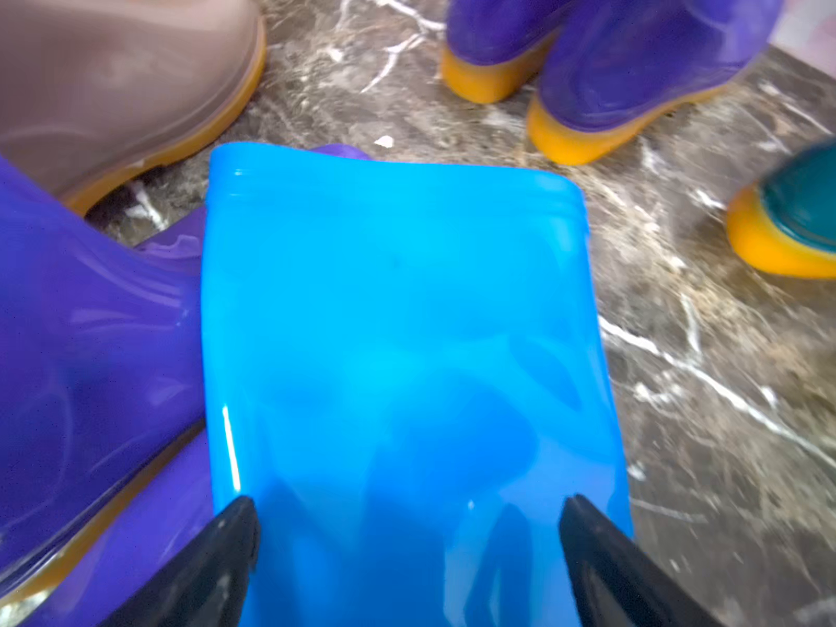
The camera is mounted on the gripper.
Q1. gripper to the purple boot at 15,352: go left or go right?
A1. It's left for the purple boot at 15,352.

